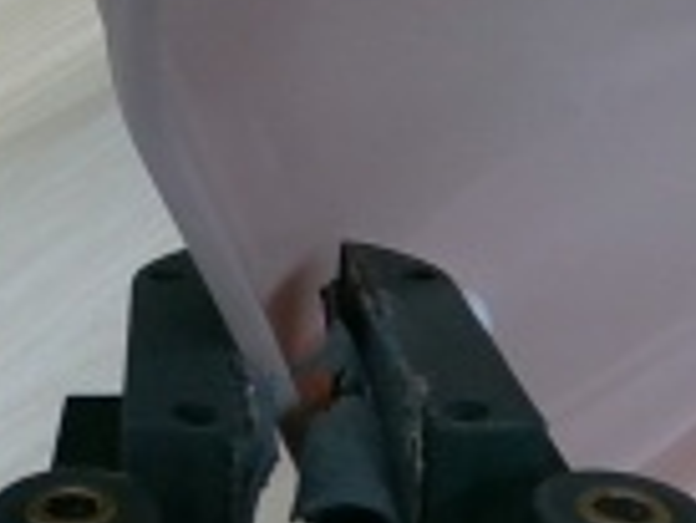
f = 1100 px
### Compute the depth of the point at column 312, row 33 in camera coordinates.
4.6 in from the camera.

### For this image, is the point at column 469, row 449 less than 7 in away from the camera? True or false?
true

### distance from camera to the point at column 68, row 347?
12.1 in.

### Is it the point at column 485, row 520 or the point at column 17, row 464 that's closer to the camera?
The point at column 485, row 520 is in front.

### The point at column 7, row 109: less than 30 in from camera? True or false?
true

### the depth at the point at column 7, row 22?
Roughly 13.4 in from the viewpoint.

